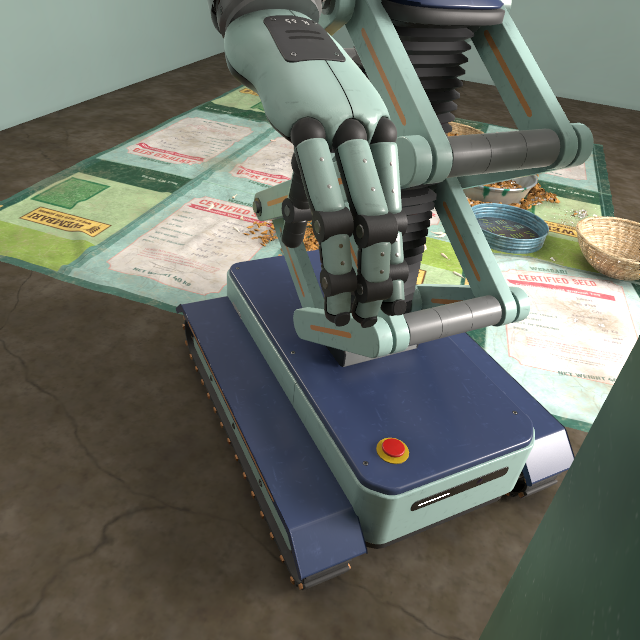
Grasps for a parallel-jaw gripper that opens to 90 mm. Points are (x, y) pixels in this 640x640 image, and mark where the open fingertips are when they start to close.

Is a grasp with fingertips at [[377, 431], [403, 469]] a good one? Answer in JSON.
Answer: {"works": true}

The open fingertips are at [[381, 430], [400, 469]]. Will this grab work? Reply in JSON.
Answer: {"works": true}

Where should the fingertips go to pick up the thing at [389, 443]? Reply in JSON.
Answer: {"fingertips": [[383, 469], [399, 432]]}

